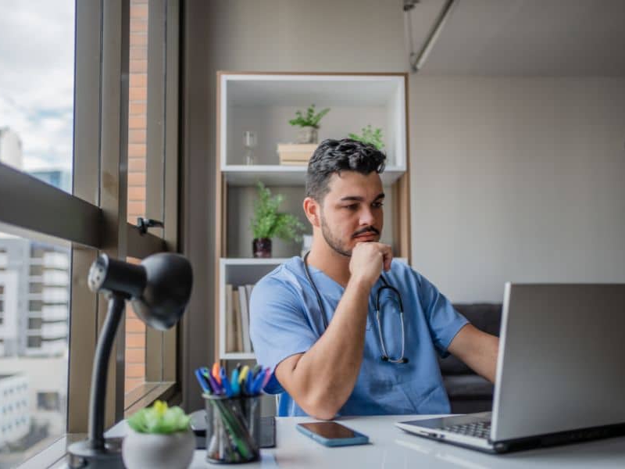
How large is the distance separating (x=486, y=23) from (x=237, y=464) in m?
2.89

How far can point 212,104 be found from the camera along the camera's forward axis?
12.1ft

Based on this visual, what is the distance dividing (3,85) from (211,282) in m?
2.30

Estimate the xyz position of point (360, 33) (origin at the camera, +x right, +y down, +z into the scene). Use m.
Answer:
(0.27, -1.14, 3.72)

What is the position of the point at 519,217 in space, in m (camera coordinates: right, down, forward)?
(1.28, -0.10, 4.04)

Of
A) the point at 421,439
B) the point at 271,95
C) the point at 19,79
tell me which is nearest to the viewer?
the point at 421,439

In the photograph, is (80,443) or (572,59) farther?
(572,59)

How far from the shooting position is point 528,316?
99 cm

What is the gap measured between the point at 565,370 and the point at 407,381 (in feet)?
1.93

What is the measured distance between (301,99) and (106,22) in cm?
165

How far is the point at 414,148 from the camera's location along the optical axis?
405 centimetres

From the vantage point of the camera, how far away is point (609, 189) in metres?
4.09

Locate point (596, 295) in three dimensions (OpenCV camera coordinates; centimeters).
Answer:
(46, 10, 106)

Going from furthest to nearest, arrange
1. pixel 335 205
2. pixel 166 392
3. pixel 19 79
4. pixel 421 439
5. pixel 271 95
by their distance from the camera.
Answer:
pixel 271 95, pixel 166 392, pixel 335 205, pixel 19 79, pixel 421 439

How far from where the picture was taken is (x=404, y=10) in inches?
137

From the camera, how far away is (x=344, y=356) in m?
1.39

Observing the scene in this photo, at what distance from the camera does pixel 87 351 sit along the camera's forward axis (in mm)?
1867

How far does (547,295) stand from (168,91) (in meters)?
2.67

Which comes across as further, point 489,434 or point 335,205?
point 335,205

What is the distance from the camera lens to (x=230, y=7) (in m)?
3.74

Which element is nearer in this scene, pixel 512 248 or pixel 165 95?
pixel 165 95

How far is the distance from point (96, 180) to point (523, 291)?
135 centimetres

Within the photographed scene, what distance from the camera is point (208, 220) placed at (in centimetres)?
364
